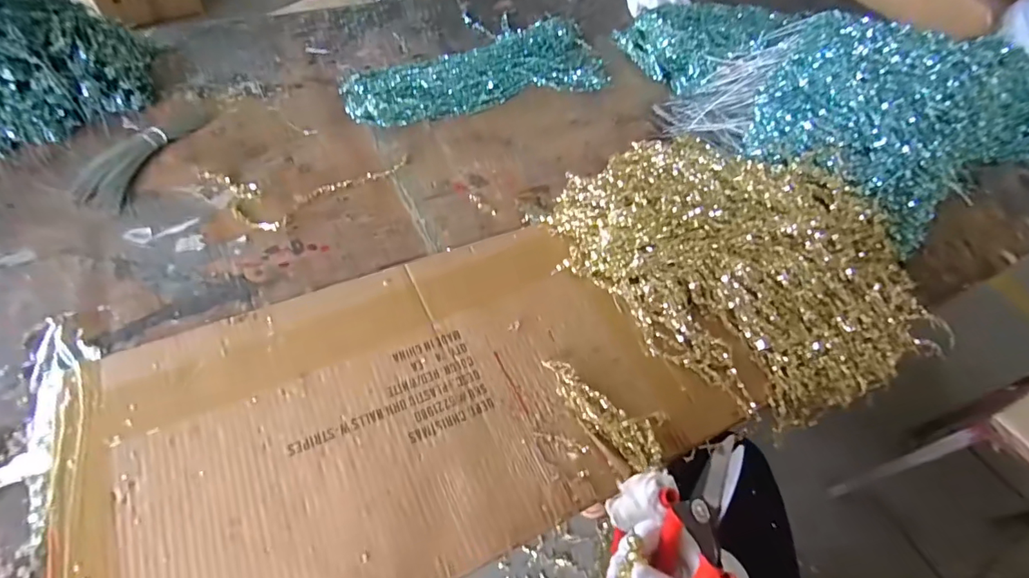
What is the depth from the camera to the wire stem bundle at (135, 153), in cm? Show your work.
Edge pixels: (200, 101), (96, 207)
Actual size across the view ≈ 18.2 cm
Apparent size = √((200 - 96)² + (207 - 101)²) = 148 px
Focal length ≈ 490 px
Depth = focal length · actual size / apparent size = 490 · 18.2 / 148 = 60.3 cm
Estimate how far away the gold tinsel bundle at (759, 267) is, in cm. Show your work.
Edge pixels: (631, 146), (876, 389)
Actual size across the view ≈ 38.0 cm
Apparent size = √((876 - 631)² + (389 - 146)²) = 345 px
Depth = focal length · actual size / apparent size = 490 · 38.0 / 345 = 54.0 cm
